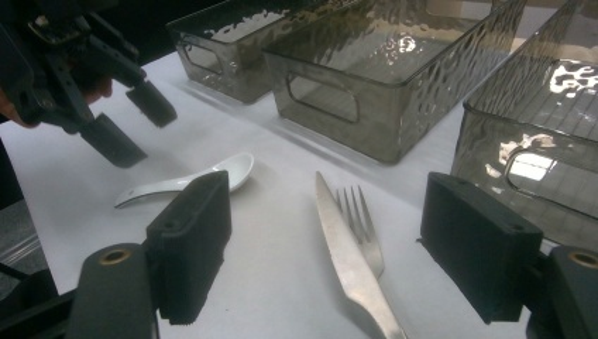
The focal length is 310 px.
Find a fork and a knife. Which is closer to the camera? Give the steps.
Fork: pixel (357, 218), depth ~ 22.7 cm
Knife: pixel (360, 286), depth ~ 17.2 cm
Comparison: 17.2 < 22.7
Answer: knife
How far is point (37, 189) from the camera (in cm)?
31.1
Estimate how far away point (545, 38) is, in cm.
26.5
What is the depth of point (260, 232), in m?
0.23
